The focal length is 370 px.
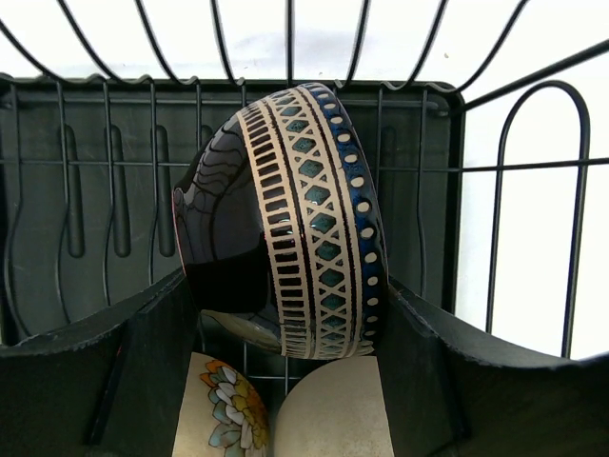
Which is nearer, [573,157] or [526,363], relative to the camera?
[526,363]

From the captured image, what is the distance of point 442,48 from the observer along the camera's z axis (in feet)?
0.886

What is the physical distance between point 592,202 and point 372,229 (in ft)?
0.890

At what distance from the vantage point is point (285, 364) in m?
0.256

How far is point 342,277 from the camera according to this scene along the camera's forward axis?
10.8cm

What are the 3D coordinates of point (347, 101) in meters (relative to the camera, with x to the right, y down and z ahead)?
(0.029, -0.083, 0.239)

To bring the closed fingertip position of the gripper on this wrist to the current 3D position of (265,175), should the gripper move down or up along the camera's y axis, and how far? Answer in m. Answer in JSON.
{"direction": "up", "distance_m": 0.034}

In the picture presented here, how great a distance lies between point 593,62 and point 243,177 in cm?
30.4

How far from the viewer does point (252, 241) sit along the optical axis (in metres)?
0.108

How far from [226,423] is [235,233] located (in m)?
0.135

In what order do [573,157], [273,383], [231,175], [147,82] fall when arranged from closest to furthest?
[231,175] < [147,82] < [273,383] < [573,157]

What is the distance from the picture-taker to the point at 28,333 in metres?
0.252

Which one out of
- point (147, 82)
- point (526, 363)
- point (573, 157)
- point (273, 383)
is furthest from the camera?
point (573, 157)

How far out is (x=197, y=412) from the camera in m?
0.192

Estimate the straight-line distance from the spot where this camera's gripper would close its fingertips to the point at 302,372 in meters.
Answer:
0.132

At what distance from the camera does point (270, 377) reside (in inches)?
9.66

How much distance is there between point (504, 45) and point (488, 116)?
2.06 inches

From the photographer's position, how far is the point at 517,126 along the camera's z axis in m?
0.277

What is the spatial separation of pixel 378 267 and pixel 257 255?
1.40 inches

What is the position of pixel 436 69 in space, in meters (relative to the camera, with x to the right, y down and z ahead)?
(0.098, -0.119, 0.272)

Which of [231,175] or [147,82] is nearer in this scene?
[231,175]

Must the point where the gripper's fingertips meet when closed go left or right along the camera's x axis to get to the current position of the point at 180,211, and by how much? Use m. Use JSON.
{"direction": "left", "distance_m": 0.036}

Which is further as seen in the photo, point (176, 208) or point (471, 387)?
point (176, 208)

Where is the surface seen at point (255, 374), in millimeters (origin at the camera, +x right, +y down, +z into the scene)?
(-33, 99, 257)

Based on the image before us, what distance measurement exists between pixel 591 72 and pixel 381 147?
0.581ft

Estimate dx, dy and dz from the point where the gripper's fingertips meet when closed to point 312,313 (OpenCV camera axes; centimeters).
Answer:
(0.9, 0.7, -3.6)

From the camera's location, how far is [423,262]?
25.4 centimetres
